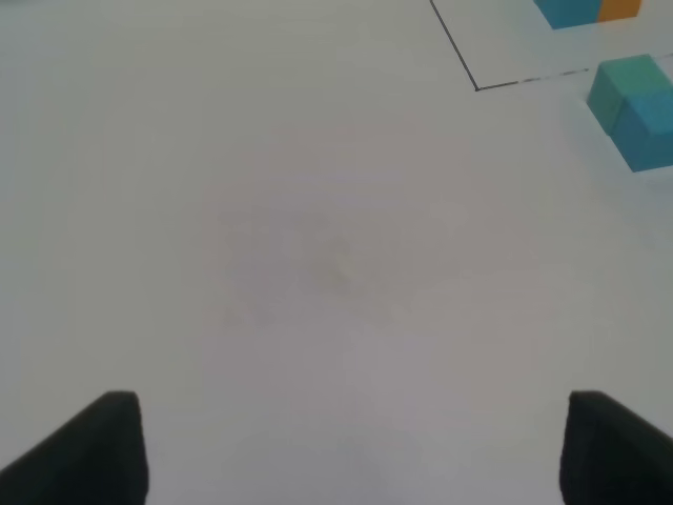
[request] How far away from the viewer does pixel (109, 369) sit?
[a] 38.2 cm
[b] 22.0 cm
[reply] [a]
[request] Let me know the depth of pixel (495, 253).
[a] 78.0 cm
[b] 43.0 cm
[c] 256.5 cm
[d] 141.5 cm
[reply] [b]
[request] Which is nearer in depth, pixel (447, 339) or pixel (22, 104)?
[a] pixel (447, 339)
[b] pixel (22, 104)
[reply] [a]
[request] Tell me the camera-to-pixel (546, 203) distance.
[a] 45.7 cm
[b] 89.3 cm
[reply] [a]
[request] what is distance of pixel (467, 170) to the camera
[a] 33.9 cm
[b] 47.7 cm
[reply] [b]
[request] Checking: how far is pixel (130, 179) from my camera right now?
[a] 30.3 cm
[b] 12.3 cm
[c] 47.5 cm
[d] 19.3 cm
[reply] [c]
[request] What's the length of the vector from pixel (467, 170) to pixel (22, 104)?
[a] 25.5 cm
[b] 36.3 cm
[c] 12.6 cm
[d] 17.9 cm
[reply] [b]
